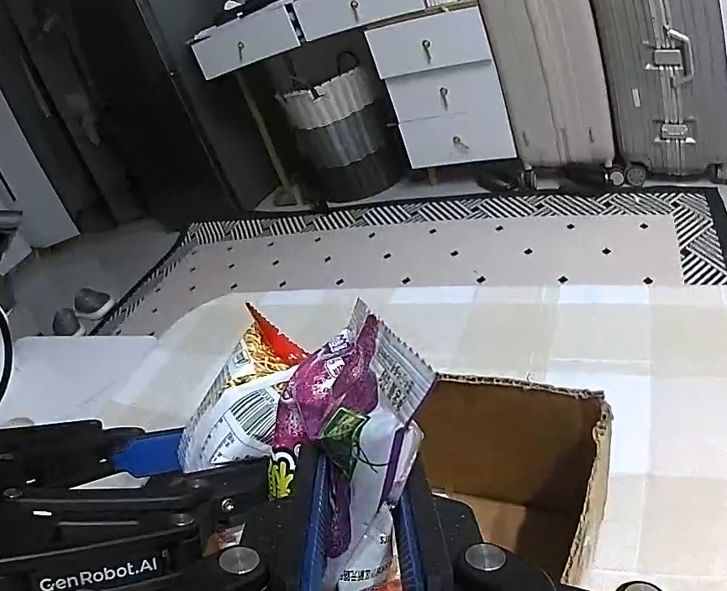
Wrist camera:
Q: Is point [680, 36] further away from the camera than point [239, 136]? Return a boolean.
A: False
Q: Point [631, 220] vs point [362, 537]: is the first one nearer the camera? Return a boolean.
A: False
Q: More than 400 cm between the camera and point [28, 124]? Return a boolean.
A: False
